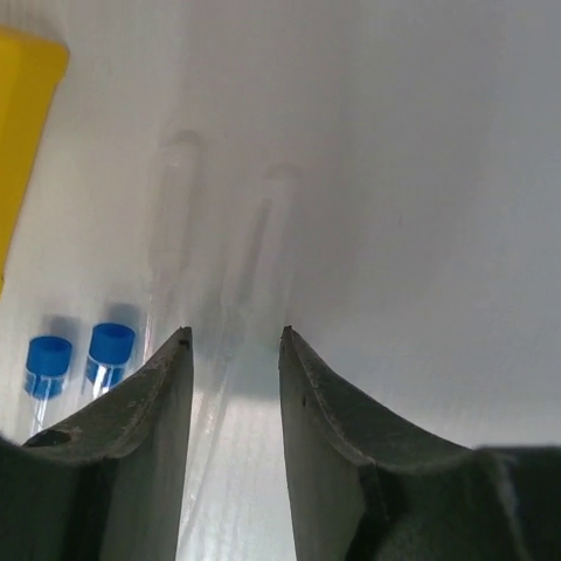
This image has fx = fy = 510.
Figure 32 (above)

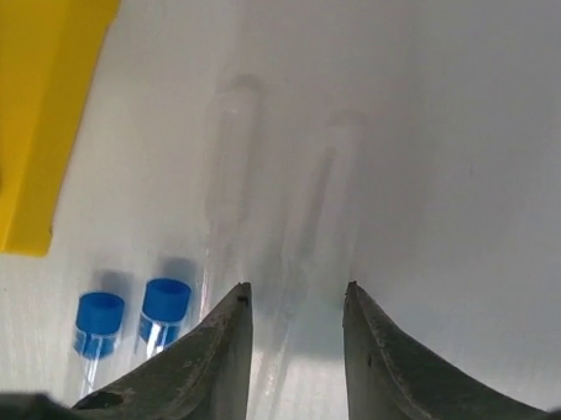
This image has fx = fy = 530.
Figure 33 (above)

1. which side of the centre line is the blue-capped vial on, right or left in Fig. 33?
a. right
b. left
b. left
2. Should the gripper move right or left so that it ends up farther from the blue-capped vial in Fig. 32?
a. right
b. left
a. right
